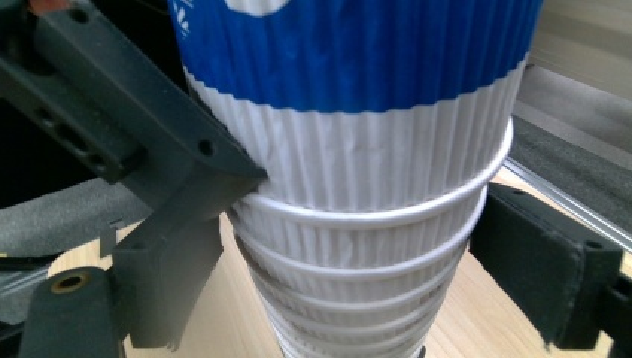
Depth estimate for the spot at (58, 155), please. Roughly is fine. 117 centimeters.
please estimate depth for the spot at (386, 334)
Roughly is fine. 9 centimeters.
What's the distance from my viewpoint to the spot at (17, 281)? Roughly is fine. 115 centimeters.
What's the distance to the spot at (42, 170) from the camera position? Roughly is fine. 118 centimeters.
